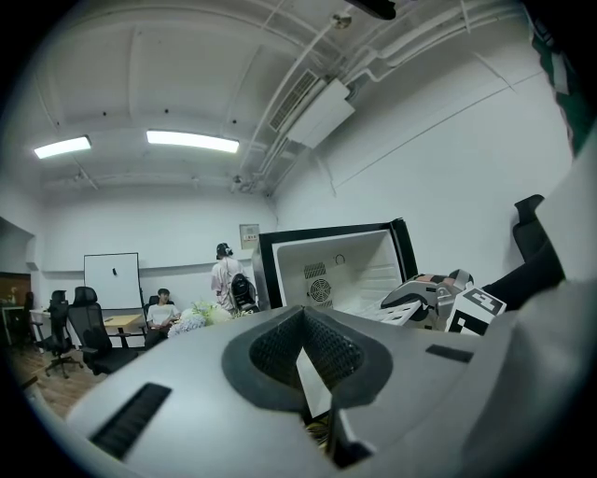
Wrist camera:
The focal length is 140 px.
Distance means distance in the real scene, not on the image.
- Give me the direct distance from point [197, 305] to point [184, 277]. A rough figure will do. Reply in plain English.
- About 9 ft apart.
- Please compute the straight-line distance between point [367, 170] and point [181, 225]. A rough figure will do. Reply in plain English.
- It comes to 11 ft.
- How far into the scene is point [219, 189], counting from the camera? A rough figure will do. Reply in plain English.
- Looks like 9 ft.
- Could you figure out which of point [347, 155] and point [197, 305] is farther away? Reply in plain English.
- I think point [347, 155].
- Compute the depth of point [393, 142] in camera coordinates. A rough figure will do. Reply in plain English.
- Approximately 4 ft.
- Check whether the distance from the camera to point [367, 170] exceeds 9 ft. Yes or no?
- No
